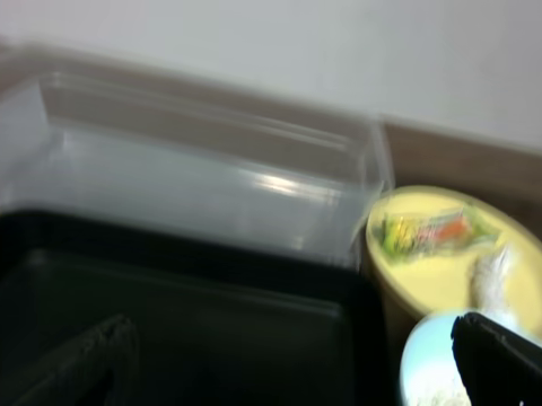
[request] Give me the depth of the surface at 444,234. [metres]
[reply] 0.360 m.
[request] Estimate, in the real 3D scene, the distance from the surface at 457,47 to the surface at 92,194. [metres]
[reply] 0.520 m.
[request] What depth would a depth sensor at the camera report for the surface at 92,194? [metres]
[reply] 0.275 m.
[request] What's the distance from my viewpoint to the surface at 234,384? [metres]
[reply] 0.228 m.
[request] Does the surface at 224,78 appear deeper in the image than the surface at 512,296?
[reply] Yes.
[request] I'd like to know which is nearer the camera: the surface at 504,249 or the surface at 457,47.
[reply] The surface at 504,249.
